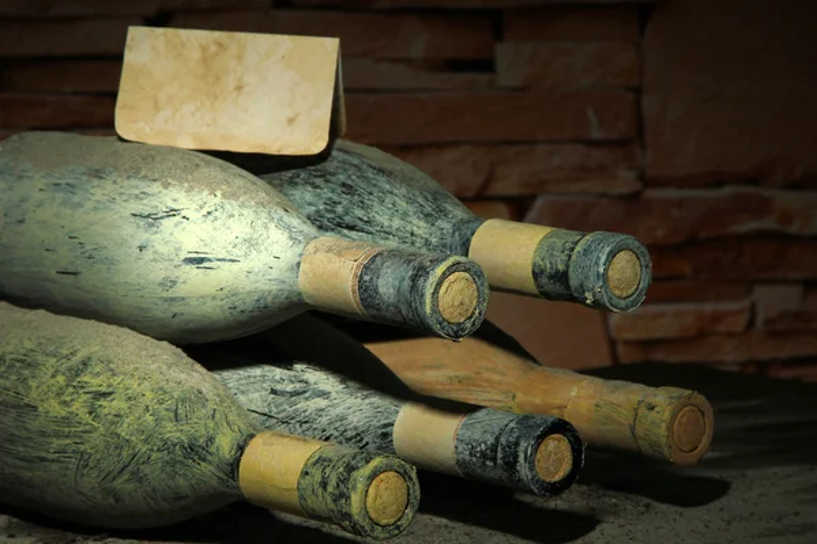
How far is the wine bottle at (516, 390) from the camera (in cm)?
90.8
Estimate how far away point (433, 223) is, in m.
0.878
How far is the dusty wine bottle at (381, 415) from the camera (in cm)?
84.7
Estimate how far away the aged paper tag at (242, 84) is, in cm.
88.9
